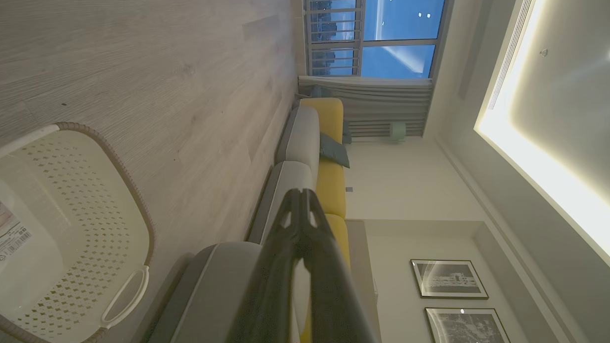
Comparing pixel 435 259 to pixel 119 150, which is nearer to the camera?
pixel 119 150

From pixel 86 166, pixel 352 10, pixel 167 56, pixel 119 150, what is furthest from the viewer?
pixel 352 10

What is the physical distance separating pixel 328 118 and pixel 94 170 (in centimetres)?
298.6

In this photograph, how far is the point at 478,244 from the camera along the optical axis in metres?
2.824

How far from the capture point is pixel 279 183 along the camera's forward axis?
1835 mm

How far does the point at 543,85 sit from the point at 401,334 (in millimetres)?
3134

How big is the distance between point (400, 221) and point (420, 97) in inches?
87.05

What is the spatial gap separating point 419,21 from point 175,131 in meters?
4.301

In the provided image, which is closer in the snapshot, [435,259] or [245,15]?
[245,15]

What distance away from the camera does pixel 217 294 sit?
686 millimetres

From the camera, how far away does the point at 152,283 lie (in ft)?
2.254

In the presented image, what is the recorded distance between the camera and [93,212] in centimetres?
44.7

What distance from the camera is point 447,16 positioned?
3.365m

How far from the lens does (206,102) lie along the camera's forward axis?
100.4 cm

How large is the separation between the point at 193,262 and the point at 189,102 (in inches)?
21.93

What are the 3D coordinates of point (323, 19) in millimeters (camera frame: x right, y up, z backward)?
(282, 2373, -3699)

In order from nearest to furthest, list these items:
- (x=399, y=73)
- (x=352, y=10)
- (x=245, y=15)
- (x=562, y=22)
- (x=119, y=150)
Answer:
(x=119, y=150) < (x=245, y=15) < (x=562, y=22) < (x=352, y=10) < (x=399, y=73)

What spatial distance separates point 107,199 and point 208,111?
65.2 cm

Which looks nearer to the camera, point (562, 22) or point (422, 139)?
point (562, 22)

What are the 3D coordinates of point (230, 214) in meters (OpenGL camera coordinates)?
(-0.384, -0.220, -1.256)

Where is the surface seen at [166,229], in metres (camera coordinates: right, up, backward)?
(-0.433, -0.181, -0.754)

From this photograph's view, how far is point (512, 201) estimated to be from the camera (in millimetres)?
2703

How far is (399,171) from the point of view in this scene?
354.2 centimetres
